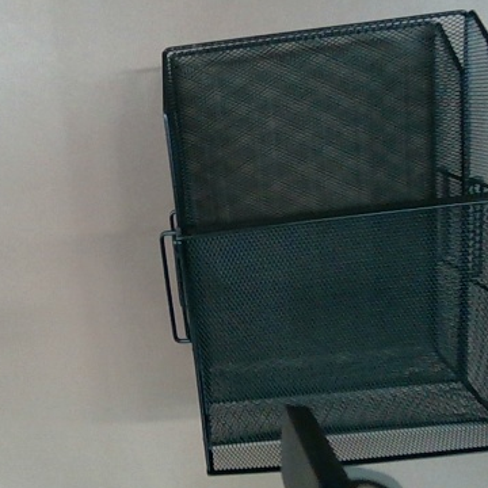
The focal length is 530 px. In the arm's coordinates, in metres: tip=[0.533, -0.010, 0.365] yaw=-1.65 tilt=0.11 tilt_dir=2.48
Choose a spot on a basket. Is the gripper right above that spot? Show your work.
Basket: pixel (349, 232)
Going straight down, the gripper lands at: (170, 234)
Gap right in the picture ≈ 0.172 m
Gap up in the picture ≈ -0.021 m
Picture right, in the arm's axes = (cos(yaw), sin(yaw)) = (cos(-1.65), sin(-1.65)) = (-0.079, -0.997)
Picture up, in the arm's axes = (-sin(yaw), cos(yaw)) = (0.997, -0.079)
Move = gap right · picture right + gap up · picture up = 0.172 · (-0.079, -0.997) + (-0.021) · (0.997, -0.079) = (-0.035, -0.170) m
Target = tip + move = (0.533, -0.010) + (-0.035, -0.170) = (0.498, -0.180) m
Distance to move = √((-0.035)² + (-0.170)²) = 0.174 m
Lined up (within 0.02 m)? 0.174 ≥ 0.02, so no
